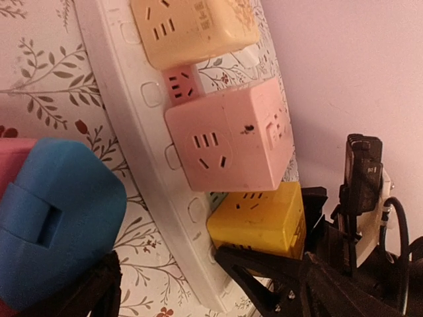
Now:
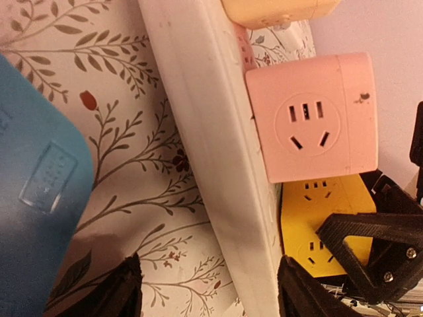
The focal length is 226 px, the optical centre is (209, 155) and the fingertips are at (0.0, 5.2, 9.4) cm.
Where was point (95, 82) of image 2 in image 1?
[85, 113]
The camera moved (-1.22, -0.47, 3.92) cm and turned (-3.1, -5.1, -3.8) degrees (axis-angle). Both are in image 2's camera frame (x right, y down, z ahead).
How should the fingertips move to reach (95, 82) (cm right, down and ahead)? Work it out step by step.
Same point in image 1: (85, 113)
Lens distortion: too large to triangulate
Depth ≈ 8.8 cm
Right of the camera ≈ -5.1 cm
Down from the camera ≈ -3.3 cm
Offset = (right, down, depth) - fingertips = (-5.1, -3.3, 8.8) - (0.0, 5.2, 9.4) = (-5.1, -8.5, -0.6) cm
Between the fingers? no
